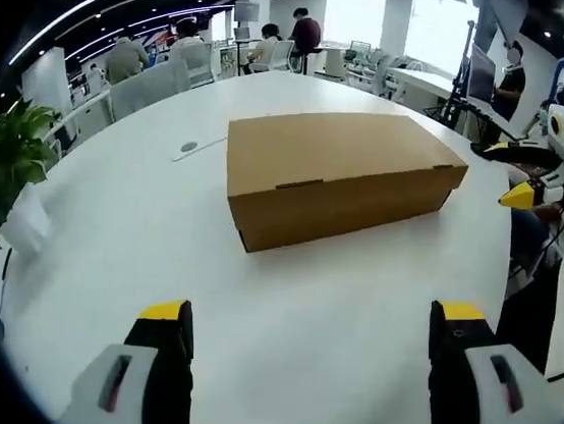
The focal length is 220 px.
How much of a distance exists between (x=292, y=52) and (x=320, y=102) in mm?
2918

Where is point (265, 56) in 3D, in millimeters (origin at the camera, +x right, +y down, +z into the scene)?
(-292, -2082, 2363)

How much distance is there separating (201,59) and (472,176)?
255.6 cm

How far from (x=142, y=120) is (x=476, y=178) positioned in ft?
3.363

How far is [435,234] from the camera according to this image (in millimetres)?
250

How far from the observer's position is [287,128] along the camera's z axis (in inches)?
10.07

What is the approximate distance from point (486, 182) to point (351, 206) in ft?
1.402

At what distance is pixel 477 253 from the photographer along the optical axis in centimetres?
21.8

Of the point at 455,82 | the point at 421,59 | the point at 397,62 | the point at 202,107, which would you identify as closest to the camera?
the point at 202,107

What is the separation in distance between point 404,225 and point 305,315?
183mm

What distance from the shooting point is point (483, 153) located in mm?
412

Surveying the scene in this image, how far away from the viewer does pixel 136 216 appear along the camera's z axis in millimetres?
291

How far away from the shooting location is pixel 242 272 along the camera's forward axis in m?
0.229

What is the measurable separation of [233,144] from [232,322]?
190 millimetres

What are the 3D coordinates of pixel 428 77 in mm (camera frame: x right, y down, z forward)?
(1457, -1409, 1526)

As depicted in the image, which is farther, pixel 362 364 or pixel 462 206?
pixel 462 206

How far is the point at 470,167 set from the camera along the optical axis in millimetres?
376

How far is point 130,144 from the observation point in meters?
0.479

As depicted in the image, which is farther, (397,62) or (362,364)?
(397,62)

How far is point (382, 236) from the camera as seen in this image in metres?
0.254

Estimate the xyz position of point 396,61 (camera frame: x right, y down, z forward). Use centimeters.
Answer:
(120.6, -168.2, 170.8)

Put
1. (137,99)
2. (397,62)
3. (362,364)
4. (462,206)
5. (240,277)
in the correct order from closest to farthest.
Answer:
1. (362,364)
2. (240,277)
3. (462,206)
4. (137,99)
5. (397,62)

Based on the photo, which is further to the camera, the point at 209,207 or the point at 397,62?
the point at 397,62
